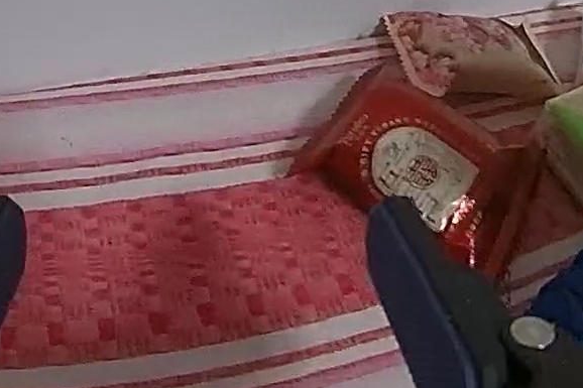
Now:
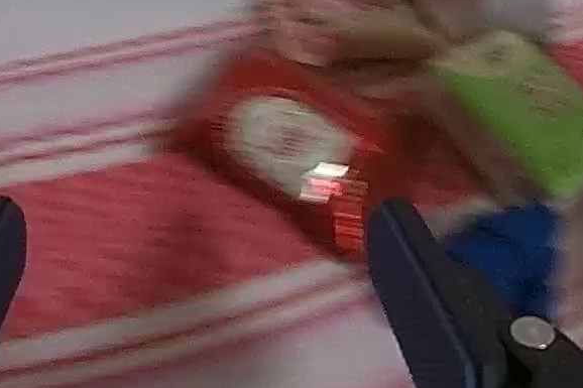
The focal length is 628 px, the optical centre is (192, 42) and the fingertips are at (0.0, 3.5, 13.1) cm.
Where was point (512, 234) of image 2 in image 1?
out of view
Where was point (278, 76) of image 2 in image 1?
[406, 104]
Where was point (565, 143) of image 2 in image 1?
out of view
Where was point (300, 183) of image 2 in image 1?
[436, 213]
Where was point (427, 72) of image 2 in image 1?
[542, 108]
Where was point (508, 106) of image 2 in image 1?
out of view
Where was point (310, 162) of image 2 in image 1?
[441, 192]
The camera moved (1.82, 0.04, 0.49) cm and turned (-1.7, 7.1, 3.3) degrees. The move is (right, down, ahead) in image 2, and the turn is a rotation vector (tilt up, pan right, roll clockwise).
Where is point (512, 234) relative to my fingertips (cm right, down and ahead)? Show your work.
Same point in image 1: out of view, so can't triangulate
Depth by eye ≈ 14.6 cm
Right of the camera ≈ 8.5 cm
Down from the camera ≈ 5.1 cm
From the fingertips = (right, down, depth) - fingertips = (8.5, 5.1, 14.6) - (0.0, 3.5, 13.1) = (8.5, 1.6, 1.5) cm
Would the fingertips close on that exact spot? no
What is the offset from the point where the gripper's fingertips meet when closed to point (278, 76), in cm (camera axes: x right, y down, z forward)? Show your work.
Same point in image 1: (406, 104)
Lens distortion: too large to triangulate
Depth by eye ≈ 19.2 cm
Right of the camera = (x - centre x) · depth / focal length = (278 - 192) · 19.2 / 628 = 2.6 cm
Down from the camera = (y - centre y) · depth / focal length = (76 - 42) · 19.2 / 628 = 1.0 cm
From the fingertips = (right, down, depth) - fingertips = (2.6, 1.0, 19.2) - (0.0, 3.5, 13.1) = (2.6, -2.5, 6.1) cm
Would the fingertips close on that exact spot? no
